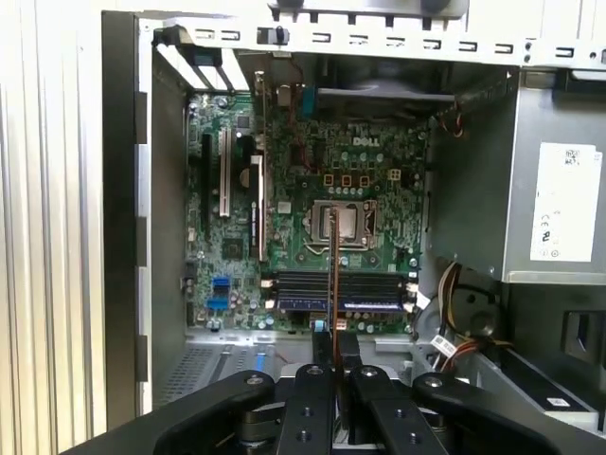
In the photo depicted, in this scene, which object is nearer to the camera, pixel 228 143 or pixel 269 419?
pixel 269 419

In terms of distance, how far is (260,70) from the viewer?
30.3cm

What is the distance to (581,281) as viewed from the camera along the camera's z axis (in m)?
0.256

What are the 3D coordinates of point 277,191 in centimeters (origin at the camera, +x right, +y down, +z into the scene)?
(-2.6, -4.1, 38.5)

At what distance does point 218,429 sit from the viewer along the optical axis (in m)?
0.095

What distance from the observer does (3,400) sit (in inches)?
16.59

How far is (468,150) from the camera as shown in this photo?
31.1 cm

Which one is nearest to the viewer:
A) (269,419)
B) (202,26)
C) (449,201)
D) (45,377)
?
(269,419)

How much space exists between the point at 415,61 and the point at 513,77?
0.073 meters

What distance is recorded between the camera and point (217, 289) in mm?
386

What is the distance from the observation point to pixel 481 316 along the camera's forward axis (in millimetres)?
414

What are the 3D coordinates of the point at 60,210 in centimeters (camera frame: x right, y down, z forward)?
(-26.0, -2.2, 39.6)

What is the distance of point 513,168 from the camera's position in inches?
9.71

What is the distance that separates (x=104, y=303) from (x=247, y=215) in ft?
0.577

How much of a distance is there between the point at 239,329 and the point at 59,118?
0.290 meters

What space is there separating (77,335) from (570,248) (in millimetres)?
474

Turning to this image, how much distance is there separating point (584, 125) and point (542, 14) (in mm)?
222

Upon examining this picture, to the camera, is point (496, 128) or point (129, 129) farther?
point (496, 128)

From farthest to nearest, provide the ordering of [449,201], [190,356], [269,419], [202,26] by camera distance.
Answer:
[190,356], [449,201], [202,26], [269,419]

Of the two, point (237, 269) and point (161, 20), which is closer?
point (161, 20)

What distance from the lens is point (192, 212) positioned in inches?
15.12

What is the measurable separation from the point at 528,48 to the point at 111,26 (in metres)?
0.250

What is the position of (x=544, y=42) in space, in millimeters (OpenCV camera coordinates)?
(146, -114, 224)
